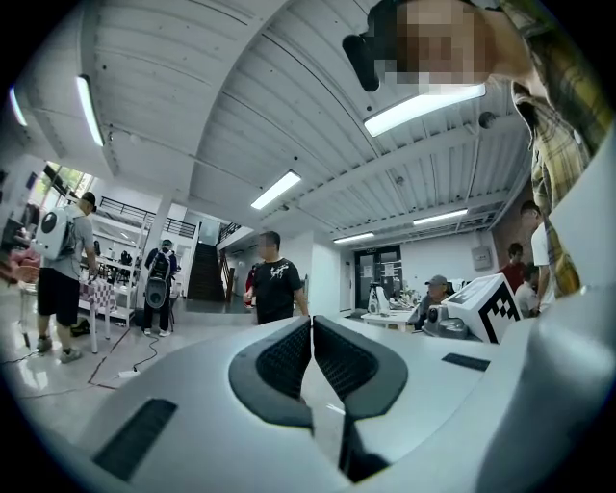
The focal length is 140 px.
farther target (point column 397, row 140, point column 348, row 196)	Point column 348, row 196
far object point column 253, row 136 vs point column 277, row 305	Point column 253, row 136
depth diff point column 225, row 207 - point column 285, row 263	6.3 feet
